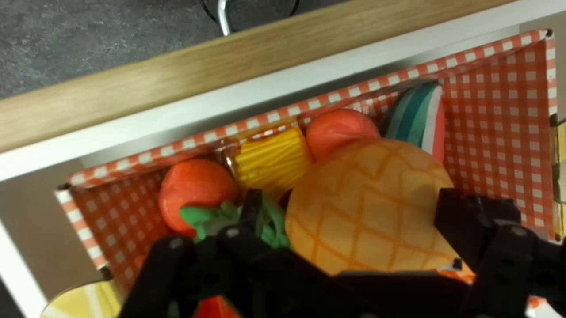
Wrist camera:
(1) The spot at pixel (x=62, y=27) farther than the spot at pixel (x=324, y=227) by?
[a] 120.1 centimeters [b] 210.8 centimeters [c] 39.0 centimeters [d] 68.4 centimeters
Solution: d
(2) Please report the distance between the lens and the spot at pixel (x=506, y=261).
[a] 9.2 centimeters [b] 4.7 centimeters
Solution: a
(3) what is distance of the spot at pixel (x=446, y=64) to the camera
[a] 16.1 centimeters [b] 31.7 centimeters
Solution: a
(4) Could you work out the distance between the spot at pixel (x=304, y=269) and the spot at pixel (x=324, y=227)?
[a] 16.3 centimeters [b] 9.1 centimeters
Solution: b
(5) Taking the spot at pixel (x=304, y=269) as the closer one, how much farther is the spot at pixel (x=17, y=35)?
[a] 537.8 centimeters [b] 146.8 centimeters [c] 281.0 centimeters [d] 76.7 centimeters
Solution: d
(6) What's the distance to the spot at pixel (x=372, y=254) from the camera position?
[a] 25.3 centimeters [b] 16.8 centimeters
Solution: b
